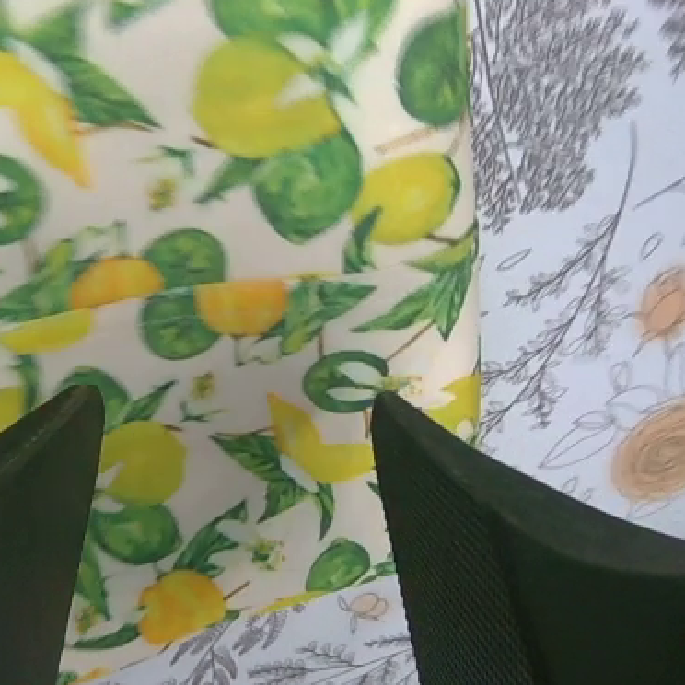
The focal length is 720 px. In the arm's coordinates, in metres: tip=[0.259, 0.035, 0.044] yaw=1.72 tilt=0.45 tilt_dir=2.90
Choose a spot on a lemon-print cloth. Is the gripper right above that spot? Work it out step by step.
Lemon-print cloth: at (216, 146)
Where the gripper would land: (222, 376)
Error right in the image ≈ -0.001 m
Error up in the image ≈ 0.052 m
Image right, in the arm's axes = (cos(yaw), sin(yaw)) = (cos(1.72), sin(1.72)) = (-0.149, 0.989)
Image up, in the arm's axes = (-sin(yaw), cos(yaw)) = (-0.989, -0.149)
Move = error right × image right + error up × image up = -0.001 × (-0.149, 0.989) + 0.052 × (-0.989, -0.149) = (-0.051, -0.009) m
Goal = tip + move = (0.259, 0.035) + (-0.051, -0.009) = (0.208, 0.026) m
Distance to move = √((-0.051)² + (-0.009)²) = 0.052 m
Lined up (within 0.02 m)? 0.052 ≥ 0.02, so no
